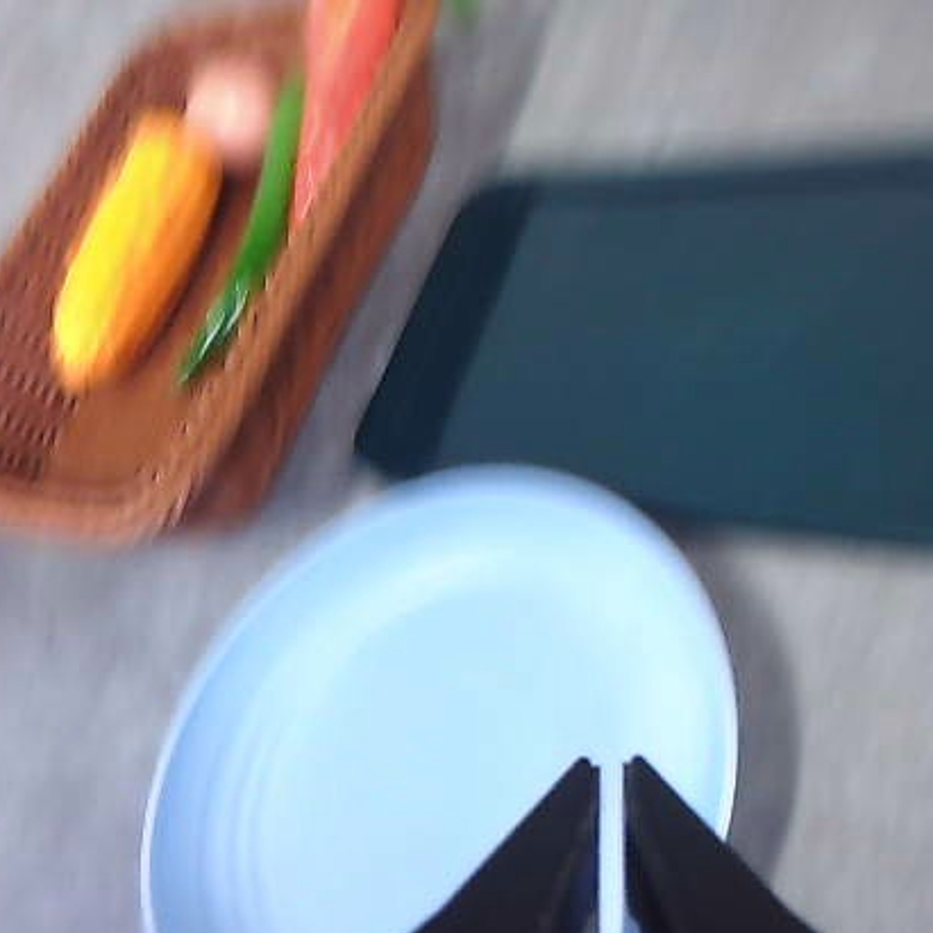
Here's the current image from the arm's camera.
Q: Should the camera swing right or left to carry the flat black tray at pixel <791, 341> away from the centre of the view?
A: left
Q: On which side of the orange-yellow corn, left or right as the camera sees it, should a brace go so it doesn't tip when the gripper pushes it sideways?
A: left
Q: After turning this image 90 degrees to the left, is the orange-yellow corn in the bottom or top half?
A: bottom
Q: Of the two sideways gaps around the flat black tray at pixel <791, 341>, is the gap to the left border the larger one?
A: yes
